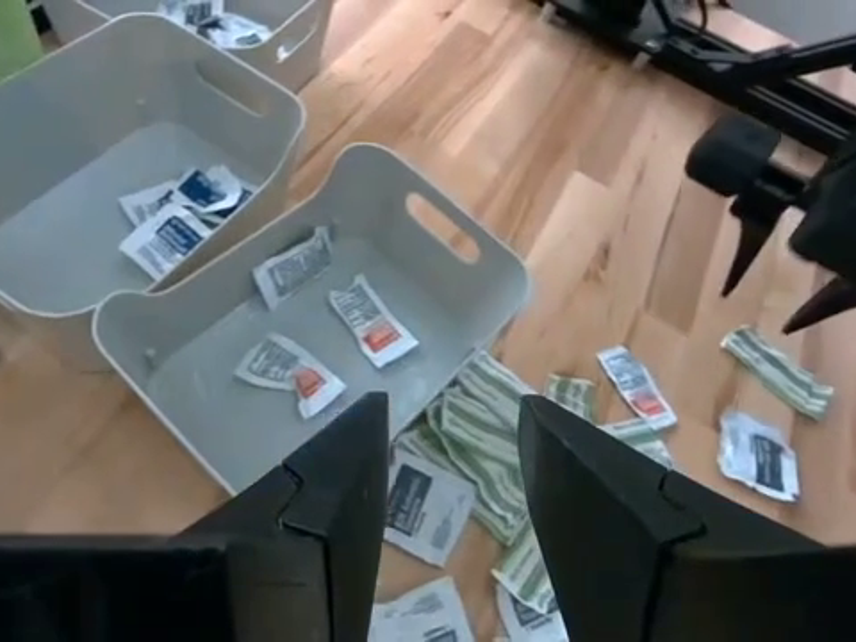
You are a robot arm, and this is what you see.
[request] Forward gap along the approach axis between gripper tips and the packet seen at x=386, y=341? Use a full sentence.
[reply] Measured along the approach axis, the fingertips are short of the packet seen at x=386, y=341 by 242 millimetres.
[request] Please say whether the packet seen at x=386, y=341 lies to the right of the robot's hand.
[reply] nope
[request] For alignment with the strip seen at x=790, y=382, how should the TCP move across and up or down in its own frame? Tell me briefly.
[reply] You'd move 275 millimetres to the right and 127 millimetres down.
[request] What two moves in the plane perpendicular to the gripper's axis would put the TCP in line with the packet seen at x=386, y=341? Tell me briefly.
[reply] It's 19 millimetres to the left and 78 millimetres down.
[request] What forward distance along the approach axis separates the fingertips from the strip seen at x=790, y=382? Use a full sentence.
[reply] The remaining forward travel before the fingers are even with the strip seen at x=790, y=382 is 284 millimetres.
